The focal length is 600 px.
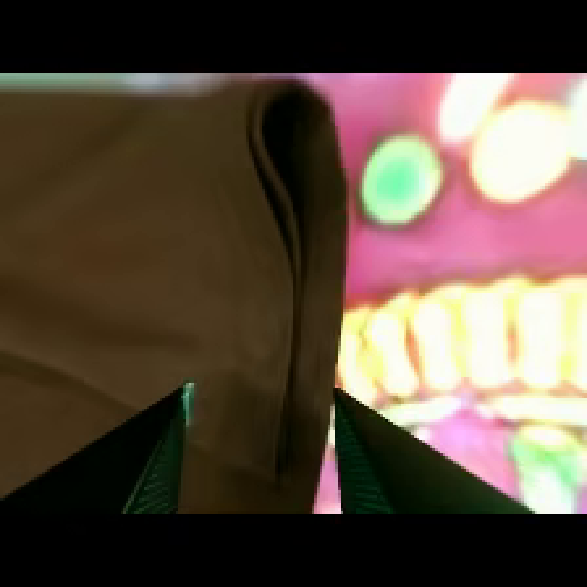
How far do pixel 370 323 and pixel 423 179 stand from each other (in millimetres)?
47

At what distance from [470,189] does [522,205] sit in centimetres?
1.5

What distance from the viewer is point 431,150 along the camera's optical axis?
0.178 m

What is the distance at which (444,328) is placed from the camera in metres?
0.182

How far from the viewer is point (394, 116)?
0.599 feet

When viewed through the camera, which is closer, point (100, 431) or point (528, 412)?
point (528, 412)

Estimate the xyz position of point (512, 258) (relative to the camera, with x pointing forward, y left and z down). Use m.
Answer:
(0.170, -0.073, -0.019)

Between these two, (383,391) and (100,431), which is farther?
(100,431)

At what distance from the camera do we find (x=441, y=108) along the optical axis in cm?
17.5

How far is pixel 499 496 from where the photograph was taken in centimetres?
14.5

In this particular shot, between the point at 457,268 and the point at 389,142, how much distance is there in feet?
0.144

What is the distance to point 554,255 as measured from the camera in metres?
0.165

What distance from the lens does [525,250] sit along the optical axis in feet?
0.551

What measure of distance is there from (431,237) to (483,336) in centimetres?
3.3

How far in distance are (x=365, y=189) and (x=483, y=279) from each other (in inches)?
1.80

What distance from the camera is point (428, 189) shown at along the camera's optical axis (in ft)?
0.590

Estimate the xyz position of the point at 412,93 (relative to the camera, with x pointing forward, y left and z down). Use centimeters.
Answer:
(17.9, -4.7, -6.9)

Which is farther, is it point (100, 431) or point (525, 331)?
point (100, 431)

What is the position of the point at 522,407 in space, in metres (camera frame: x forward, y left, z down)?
(0.173, -0.077, 0.023)

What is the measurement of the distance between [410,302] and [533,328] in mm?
36

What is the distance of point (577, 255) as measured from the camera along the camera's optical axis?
0.162 metres
